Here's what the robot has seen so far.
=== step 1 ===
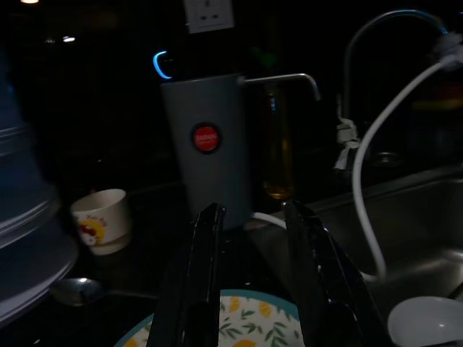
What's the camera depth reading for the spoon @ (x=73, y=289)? 373 millimetres.
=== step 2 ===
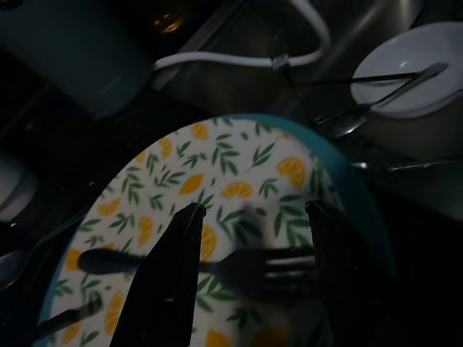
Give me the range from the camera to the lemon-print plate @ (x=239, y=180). 174 millimetres.
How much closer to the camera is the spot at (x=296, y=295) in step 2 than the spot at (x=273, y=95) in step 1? 379 millimetres.
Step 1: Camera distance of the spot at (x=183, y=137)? 427 millimetres.
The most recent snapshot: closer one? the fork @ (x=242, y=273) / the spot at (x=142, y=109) The fork @ (x=242, y=273).
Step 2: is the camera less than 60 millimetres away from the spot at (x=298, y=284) No.
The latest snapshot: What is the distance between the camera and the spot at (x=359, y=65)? 485 millimetres.
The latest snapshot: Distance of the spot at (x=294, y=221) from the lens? 140 millimetres.
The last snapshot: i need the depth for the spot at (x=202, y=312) 141 millimetres.
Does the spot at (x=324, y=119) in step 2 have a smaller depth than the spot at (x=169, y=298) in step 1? No.
